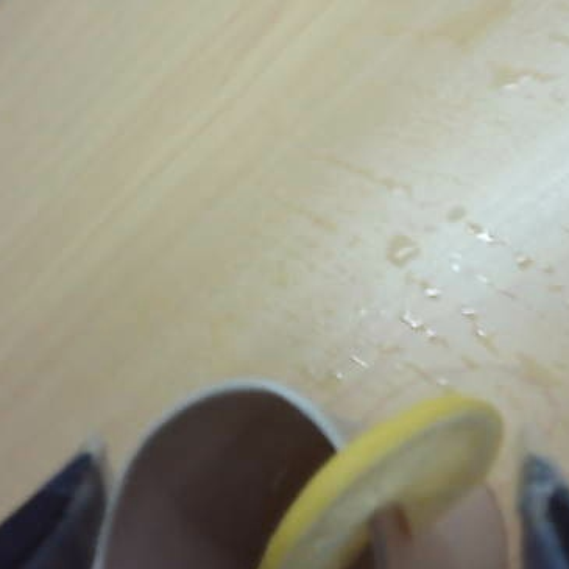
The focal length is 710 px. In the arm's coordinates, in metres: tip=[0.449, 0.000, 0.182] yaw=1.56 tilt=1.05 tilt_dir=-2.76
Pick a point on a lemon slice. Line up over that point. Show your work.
Lemon slice: at (393, 477)
Where the gripper would land: (458, 497)
Error right in the picture: about -0.006 m
Error up in the picture: about 0.002 m
Picture right, in the arm's axes = (cos(yaw), sin(yaw)) = (cos(1.56), sin(1.56)) = (0.011, 1.000)
Picture up, in the arm's axes = (-sin(yaw), cos(yaw)) = (-1.000, 0.011)
Move = error right * picture right + error up * picture up = -0.006 * (0.011, 1.000) + 0.002 * (-1.000, 0.011) = (-0.002, -0.006) m
New position = tip + move = (0.449, 0.000) + (-0.002, -0.006) = (0.447, -0.006) m
Distance to move = sqrt((-0.002)^2 + (-0.006)^2) = 0.006 m
Lined up before moving (within 0.02 m)? 0.006 < 0.02, so yes
